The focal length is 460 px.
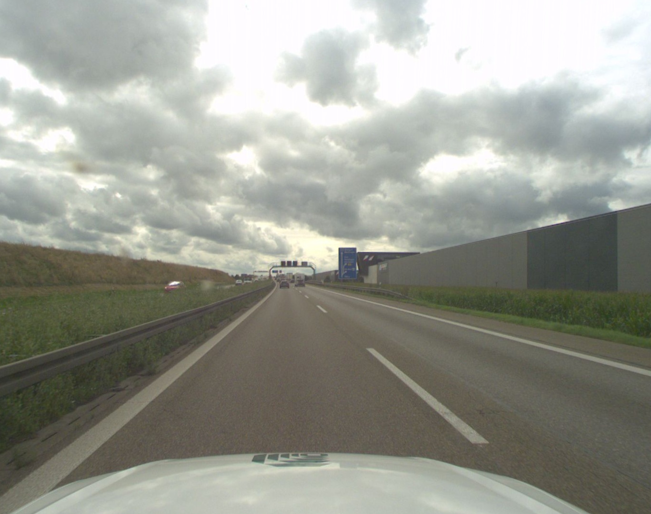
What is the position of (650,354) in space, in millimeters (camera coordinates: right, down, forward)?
(6356, 1923, 9767)

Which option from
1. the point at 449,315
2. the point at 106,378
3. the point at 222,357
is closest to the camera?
the point at 106,378

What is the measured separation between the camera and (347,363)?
27.7 feet

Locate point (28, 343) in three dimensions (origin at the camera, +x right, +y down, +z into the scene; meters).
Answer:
(-3.34, 0.96, 4.88)

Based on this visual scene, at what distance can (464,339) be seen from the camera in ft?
39.2

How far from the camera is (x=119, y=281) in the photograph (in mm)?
60661

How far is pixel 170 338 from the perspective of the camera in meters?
9.89

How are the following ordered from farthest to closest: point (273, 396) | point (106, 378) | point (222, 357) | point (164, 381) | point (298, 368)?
point (222, 357)
point (298, 368)
point (164, 381)
point (106, 378)
point (273, 396)

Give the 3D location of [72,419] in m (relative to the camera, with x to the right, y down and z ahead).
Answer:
(-2.98, 1.87, 5.11)

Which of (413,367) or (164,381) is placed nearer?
(164,381)

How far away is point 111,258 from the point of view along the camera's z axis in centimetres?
7230

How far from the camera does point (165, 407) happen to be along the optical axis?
5.47 metres

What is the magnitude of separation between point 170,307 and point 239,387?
17.4 feet

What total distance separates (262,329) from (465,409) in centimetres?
959

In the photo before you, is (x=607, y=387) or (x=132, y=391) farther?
(x=607, y=387)

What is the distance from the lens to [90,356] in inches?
238

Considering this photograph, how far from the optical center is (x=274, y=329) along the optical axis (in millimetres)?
14244

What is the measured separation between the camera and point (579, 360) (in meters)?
8.91

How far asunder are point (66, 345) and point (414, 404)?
4471 mm

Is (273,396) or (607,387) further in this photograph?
(607,387)

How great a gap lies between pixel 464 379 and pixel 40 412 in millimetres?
5745

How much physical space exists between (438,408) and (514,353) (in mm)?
4830

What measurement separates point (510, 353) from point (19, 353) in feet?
28.3
